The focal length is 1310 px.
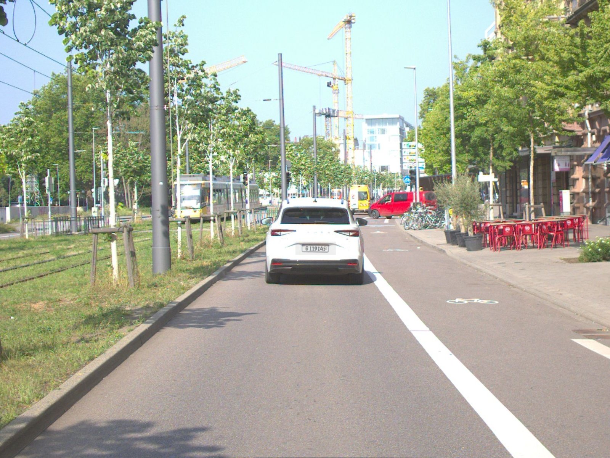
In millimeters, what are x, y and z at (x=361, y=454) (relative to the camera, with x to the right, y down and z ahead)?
(346, 1373, 8007)

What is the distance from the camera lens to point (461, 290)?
22.2 metres

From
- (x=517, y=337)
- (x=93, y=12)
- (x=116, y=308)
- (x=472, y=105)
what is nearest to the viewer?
(x=517, y=337)

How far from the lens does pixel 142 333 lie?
13.7 meters

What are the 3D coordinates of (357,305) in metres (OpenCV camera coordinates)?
(0.78, 1.12, 19.26)

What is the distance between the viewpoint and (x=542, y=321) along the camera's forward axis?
1698cm

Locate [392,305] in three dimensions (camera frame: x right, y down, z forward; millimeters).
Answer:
(1286, 1118, 19168)

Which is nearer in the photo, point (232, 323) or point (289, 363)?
point (289, 363)

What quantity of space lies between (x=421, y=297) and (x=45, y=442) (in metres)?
13.0

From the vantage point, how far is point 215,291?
21570 millimetres

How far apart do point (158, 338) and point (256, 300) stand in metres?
5.56

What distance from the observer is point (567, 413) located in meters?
9.57

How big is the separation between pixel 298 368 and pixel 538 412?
2918 millimetres

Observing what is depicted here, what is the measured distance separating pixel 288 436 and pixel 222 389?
218 cm

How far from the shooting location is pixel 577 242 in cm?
3554

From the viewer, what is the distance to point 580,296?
66.4ft

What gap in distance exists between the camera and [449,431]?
8.76 metres

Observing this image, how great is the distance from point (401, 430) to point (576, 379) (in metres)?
3.10

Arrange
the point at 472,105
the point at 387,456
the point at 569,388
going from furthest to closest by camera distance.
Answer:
the point at 472,105 > the point at 569,388 > the point at 387,456

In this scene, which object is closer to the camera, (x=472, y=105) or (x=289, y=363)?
(x=289, y=363)

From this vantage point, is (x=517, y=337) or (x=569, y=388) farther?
(x=517, y=337)

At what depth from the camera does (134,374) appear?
1128 cm

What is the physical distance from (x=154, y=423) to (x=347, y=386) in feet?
7.63
